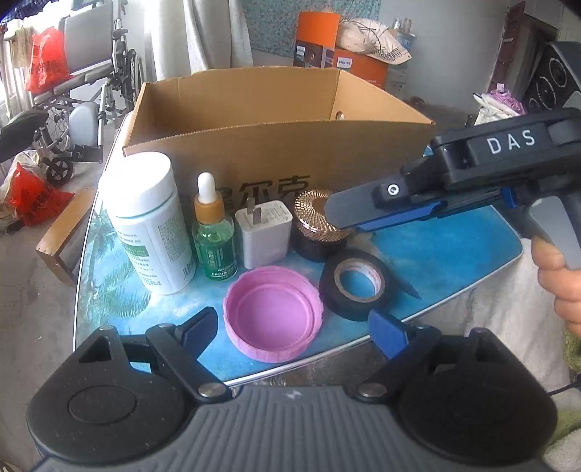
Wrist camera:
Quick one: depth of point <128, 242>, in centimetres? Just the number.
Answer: 15.8
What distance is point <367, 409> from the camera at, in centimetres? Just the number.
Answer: 5.2
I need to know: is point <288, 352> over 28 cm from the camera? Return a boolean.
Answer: False
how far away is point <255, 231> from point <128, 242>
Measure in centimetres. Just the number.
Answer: 9.5
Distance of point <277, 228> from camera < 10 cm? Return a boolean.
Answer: False
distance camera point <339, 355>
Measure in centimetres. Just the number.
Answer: 19.7
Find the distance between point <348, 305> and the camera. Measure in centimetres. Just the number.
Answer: 20.9
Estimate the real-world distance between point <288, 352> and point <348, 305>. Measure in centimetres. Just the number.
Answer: 6.4
